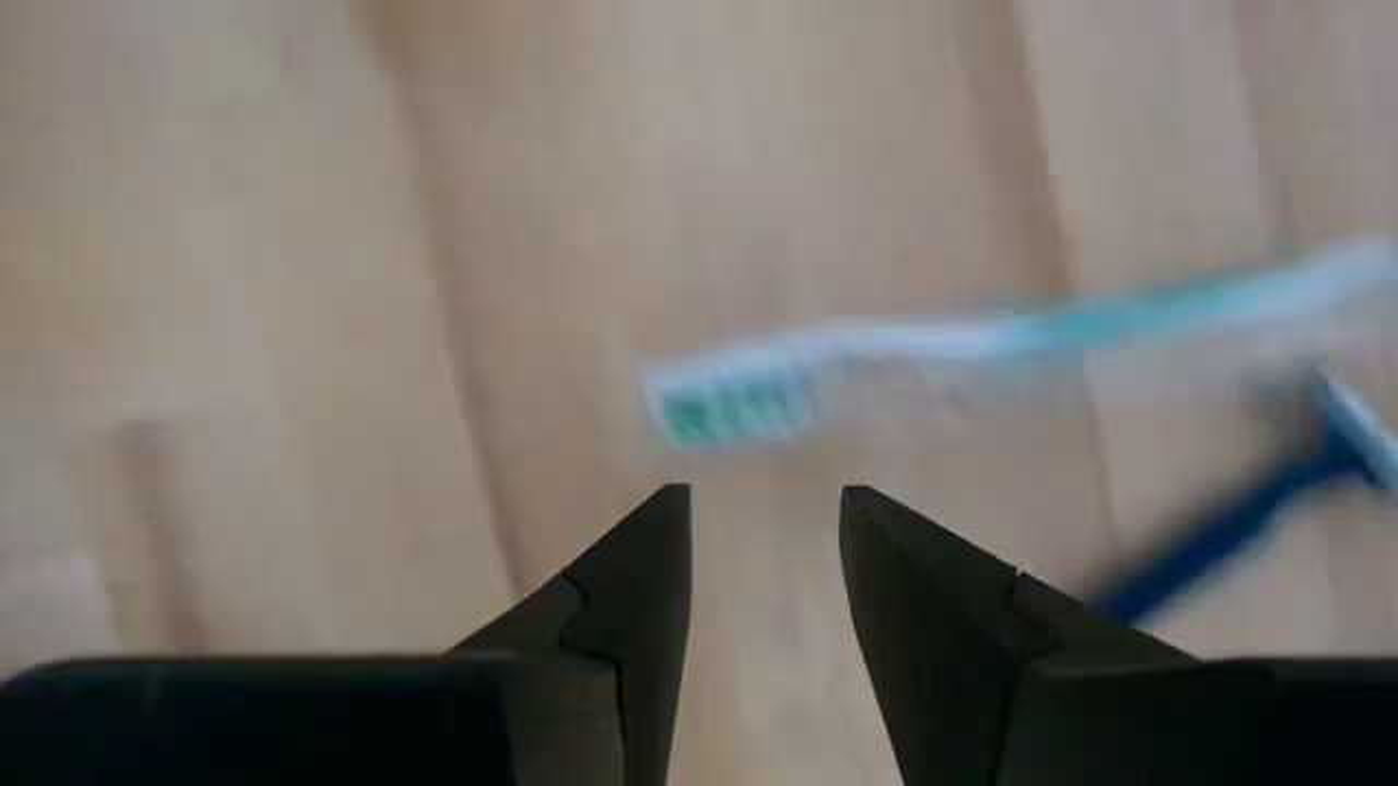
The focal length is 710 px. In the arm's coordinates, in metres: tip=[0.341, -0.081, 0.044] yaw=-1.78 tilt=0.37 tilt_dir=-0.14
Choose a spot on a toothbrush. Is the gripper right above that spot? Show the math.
Toothbrush: at (1027, 339)
Going straight down, the gripper lands at: (756, 488)
Offset right in the image ≈ 0.060 m
Offset up in the image ≈ 0.034 m
Image right, in the arm's axes = (cos(yaw), sin(yaw)) = (cos(-1.78), sin(-1.78)) = (-0.208, -0.978)
Image up, in the arm's axes = (-sin(yaw), cos(yaw)) = (0.978, -0.208)
Move = offset right * image right + offset up * image up = 0.060 * (-0.208, -0.978) + 0.034 * (0.978, -0.208) = (0.021, -0.066) m
New position = tip + move = (0.341, -0.081) + (0.021, -0.066) = (0.362, -0.147) m
Distance to move = sqrt(0.021^2 + (-0.066)^2) = 0.069 m
Lined up (within 0.02 m)? 0.069 >= 0.02, so no
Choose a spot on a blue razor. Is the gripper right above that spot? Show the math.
Blue razor: at (1246, 514)
Going straight down, the gripper lands at: (756, 488)
Offset right in the image ≈ 0.113 m
Offset up in the image ≈ -0.007 m
Image right, in the arm's axes = (cos(yaw), sin(yaw)) = (cos(-1.78), sin(-1.78)) = (-0.208, -0.978)
Image up, in the arm's axes = (-sin(yaw), cos(yaw)) = (0.978, -0.208)
Move = offset right * image right + offset up * image up = 0.113 * (-0.208, -0.978) + (-0.007) * (0.978, -0.208) = (-0.030, -0.109) m
New position = tip + move = (0.341, -0.081) + (-0.030, -0.109) = (0.311, -0.190) m
Distance to move = sqrt((-0.030)^2 + (-0.109)^2) = 0.113 m
Lined up (within 0.02 m)? 0.113 >= 0.02, so no
